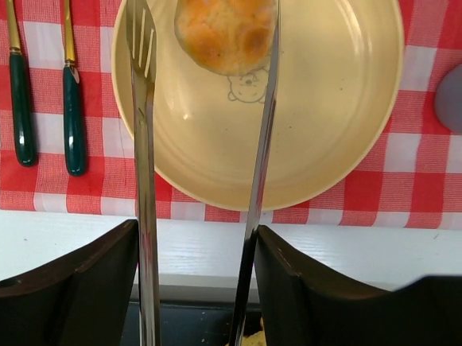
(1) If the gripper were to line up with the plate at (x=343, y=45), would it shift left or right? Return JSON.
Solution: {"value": "right"}
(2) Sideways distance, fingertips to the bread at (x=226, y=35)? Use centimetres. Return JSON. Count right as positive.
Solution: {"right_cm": 1.6}
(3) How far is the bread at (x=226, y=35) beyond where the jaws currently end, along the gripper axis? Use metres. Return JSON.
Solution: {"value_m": 0.113}
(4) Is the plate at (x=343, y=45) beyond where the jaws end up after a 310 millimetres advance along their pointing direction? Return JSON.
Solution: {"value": false}
